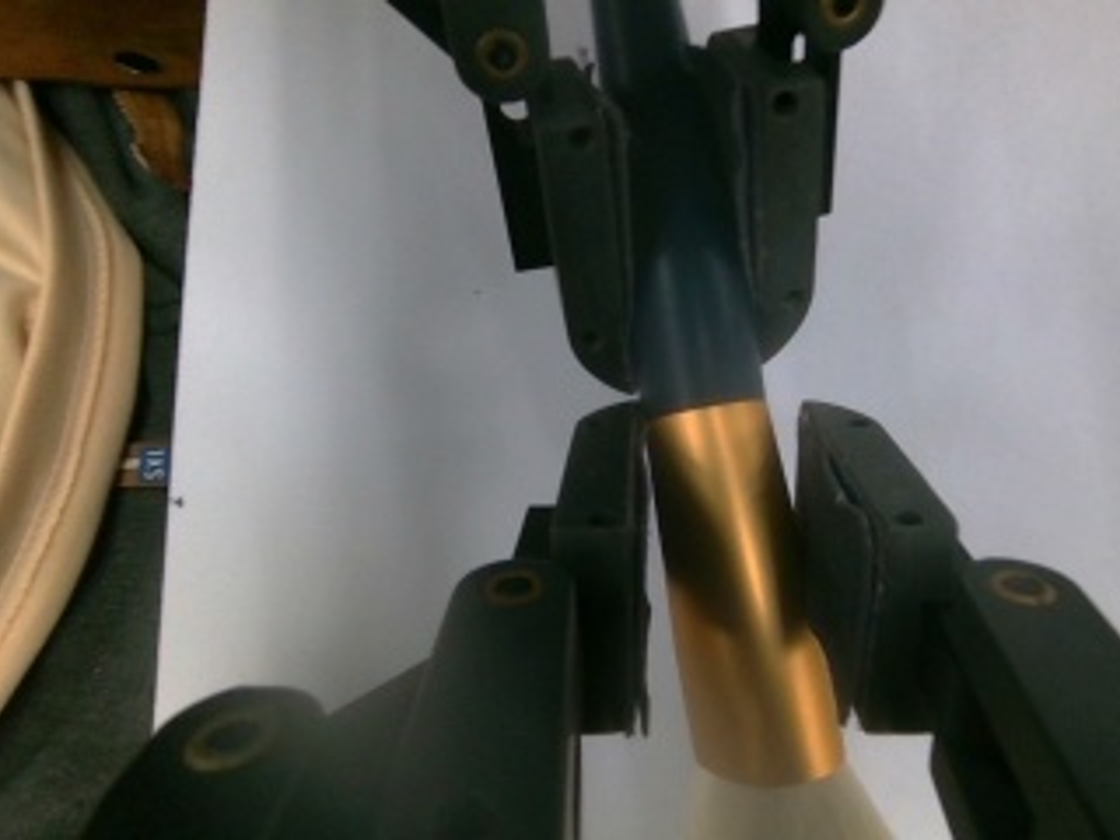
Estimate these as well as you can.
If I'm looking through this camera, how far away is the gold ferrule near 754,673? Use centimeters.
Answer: Approximately 8.3 centimeters.
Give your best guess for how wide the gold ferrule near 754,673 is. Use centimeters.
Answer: roughly 1.5 centimeters
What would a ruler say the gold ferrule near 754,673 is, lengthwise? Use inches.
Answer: Approximately 1.6 inches.
